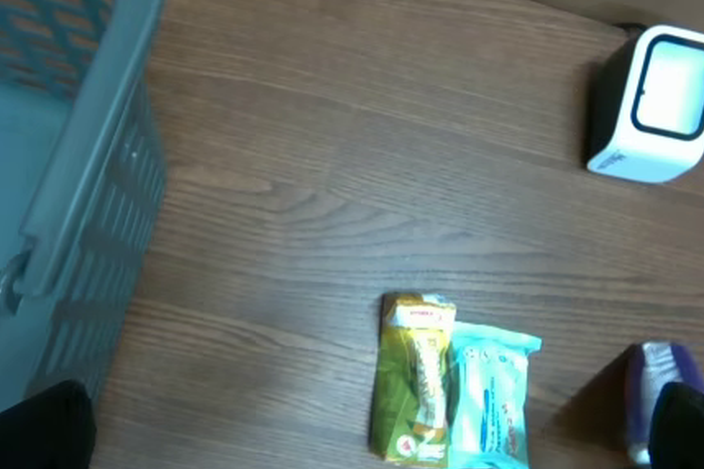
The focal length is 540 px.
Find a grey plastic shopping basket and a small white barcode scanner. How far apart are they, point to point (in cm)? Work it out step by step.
Grey plastic shopping basket: at (2, 161), depth ~ 42.5 cm
Small white barcode scanner: at (658, 87), depth ~ 46.3 cm
Difference across the image ~ 55.3 cm
Depth difference = 46.3 - 42.5 = 3.8 cm
Straight-line distance = sqrt(difference across the image**2 + depth difference**2) = sqrt(55.3**2 + 3.8**2) = 55.4 cm
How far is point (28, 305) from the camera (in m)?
0.196
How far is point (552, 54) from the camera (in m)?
0.536
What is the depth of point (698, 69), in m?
0.462
